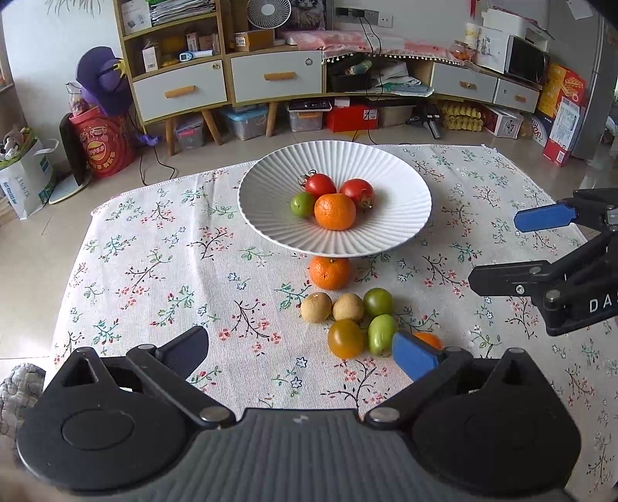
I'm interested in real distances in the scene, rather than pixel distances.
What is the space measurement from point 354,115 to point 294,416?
4.331ft

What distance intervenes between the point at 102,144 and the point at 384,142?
1.25 metres

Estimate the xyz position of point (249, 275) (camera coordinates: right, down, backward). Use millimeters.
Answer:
(-50, 11, -279)

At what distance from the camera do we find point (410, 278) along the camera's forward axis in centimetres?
26.8

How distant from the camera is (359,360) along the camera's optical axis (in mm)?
222

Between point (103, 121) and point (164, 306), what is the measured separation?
1.15 meters

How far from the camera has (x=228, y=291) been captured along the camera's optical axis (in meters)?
0.27

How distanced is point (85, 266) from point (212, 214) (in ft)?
0.61

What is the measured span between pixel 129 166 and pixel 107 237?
40.13 inches

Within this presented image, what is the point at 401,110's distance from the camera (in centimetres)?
119.7

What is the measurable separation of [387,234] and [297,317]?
116 mm

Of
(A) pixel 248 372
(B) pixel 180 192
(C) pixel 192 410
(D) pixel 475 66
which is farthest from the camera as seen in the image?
(D) pixel 475 66

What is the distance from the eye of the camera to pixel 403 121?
1.25 metres

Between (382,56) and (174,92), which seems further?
(382,56)

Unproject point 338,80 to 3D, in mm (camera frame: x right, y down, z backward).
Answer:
(159, -758, -1007)

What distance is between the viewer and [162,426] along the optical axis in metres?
0.05

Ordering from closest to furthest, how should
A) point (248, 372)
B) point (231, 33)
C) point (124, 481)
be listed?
point (124, 481) → point (248, 372) → point (231, 33)

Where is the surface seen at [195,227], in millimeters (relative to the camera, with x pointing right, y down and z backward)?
(-124, -43, -322)

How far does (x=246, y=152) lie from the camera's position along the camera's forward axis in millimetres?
1100

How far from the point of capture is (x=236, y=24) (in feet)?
2.73

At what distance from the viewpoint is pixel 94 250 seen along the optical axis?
1.020ft

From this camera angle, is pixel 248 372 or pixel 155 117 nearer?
pixel 248 372

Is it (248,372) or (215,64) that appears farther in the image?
(215,64)
